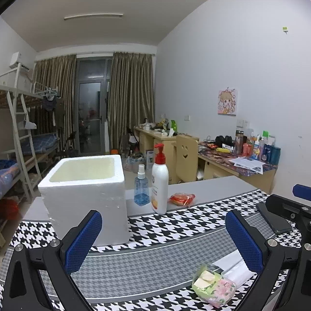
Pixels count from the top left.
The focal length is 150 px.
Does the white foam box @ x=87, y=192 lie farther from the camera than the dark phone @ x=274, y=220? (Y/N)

N

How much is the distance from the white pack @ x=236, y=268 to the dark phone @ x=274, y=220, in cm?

23.2 cm

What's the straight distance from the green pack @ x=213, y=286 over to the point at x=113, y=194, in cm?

23.8 cm

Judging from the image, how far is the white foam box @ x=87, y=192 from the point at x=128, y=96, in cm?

373.9 cm

